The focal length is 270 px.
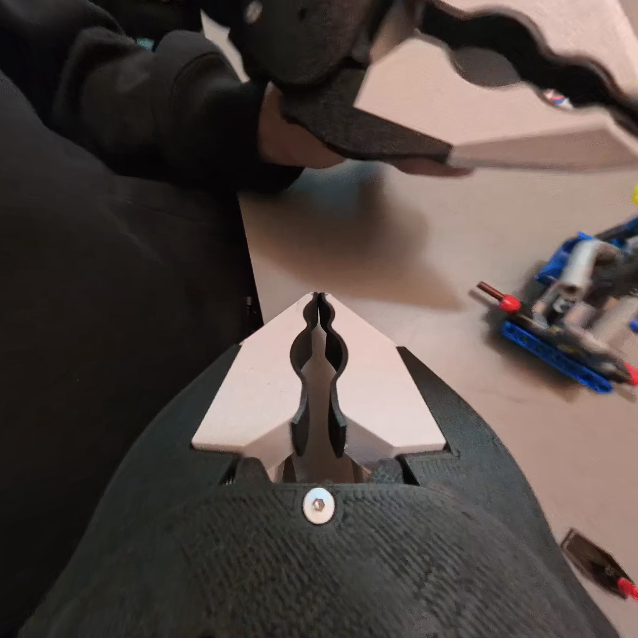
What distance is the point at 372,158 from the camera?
0.109 metres

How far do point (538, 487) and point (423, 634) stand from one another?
153 mm

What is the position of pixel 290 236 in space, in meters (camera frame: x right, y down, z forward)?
(-0.021, -0.061, 0.198)

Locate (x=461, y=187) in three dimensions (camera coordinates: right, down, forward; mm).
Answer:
(105, -97, 198)

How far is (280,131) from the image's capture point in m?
0.152

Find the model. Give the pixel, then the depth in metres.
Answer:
[580,321], 0.128 metres

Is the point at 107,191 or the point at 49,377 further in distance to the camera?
the point at 107,191

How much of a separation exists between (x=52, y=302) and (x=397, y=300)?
186 millimetres

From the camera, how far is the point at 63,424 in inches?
4.76

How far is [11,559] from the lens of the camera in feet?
0.343

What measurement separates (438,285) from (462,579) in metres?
0.161

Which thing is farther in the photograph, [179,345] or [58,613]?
[179,345]

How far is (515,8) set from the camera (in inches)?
3.26

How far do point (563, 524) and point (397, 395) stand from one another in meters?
0.144

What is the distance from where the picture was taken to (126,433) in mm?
138

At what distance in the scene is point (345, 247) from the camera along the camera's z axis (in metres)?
0.192

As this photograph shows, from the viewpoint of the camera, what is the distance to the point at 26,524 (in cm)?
10.8

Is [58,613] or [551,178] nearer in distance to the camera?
[58,613]
